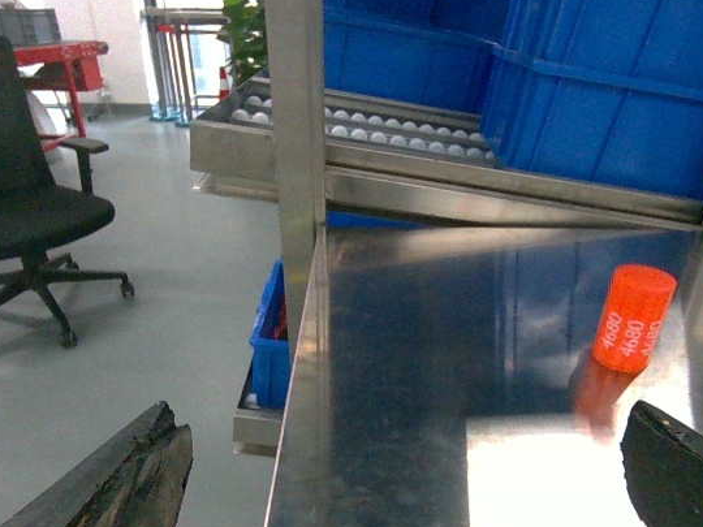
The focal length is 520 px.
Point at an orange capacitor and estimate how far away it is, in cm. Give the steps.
Position in the image: (642, 290)
Edges: (615, 369), (649, 266)
Size in pixels = sqrt((649 - 615)**2 + (369 - 266)**2) = 108 px
Physical size ~ 9.2 cm
Depth = focal length * physical size / size in pixels = 520 * 9.2 / 108 = 44.3 cm
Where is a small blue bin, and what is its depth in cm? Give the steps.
Position in the image: (426, 65)
Edges: (397, 99), (410, 23)
Size in pixels = sqrt((410 - 397)**2 + (99 - 23)**2) = 77 px
Physical size ~ 17.2 cm
Depth = focal length * physical size / size in pixels = 520 * 17.2 / 77 = 116.2 cm
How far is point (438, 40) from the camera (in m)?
1.104
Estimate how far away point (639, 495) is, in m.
0.095
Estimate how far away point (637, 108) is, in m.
0.746
